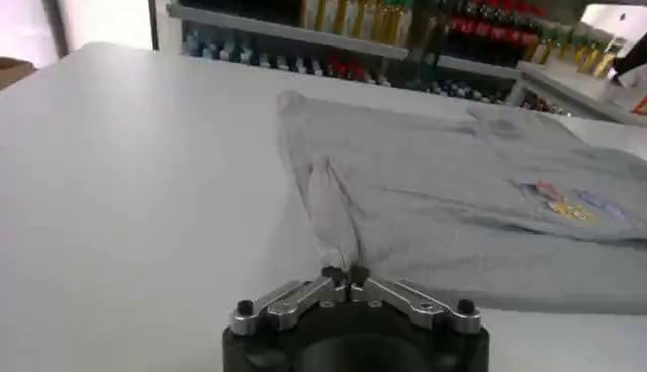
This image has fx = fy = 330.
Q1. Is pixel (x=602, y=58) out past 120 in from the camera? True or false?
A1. false

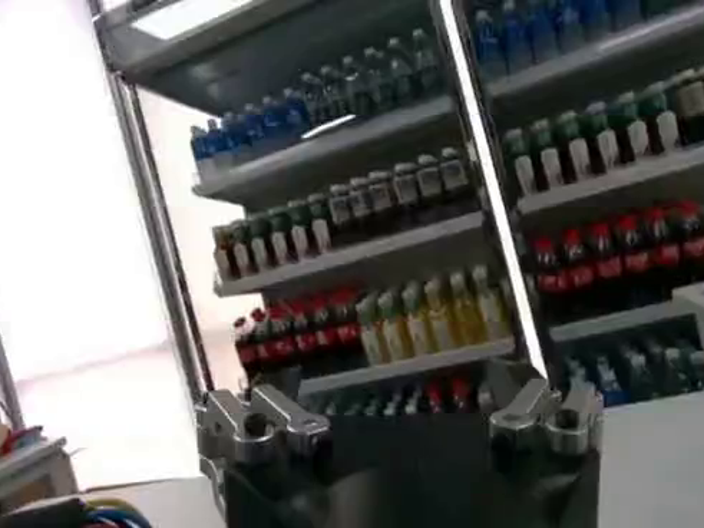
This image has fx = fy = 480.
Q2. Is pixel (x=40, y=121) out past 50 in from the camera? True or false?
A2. true

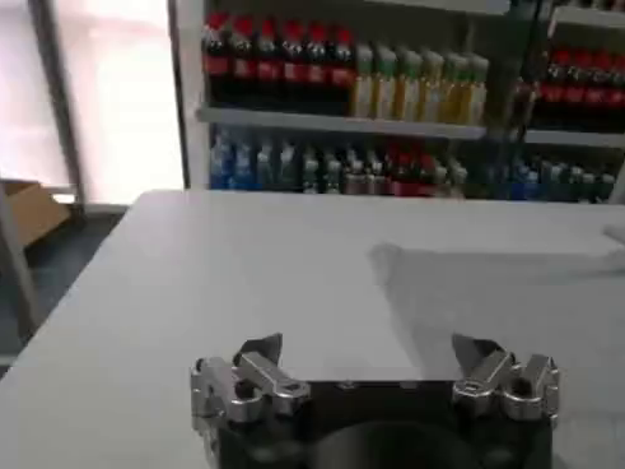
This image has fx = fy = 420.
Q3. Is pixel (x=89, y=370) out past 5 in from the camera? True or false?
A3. true

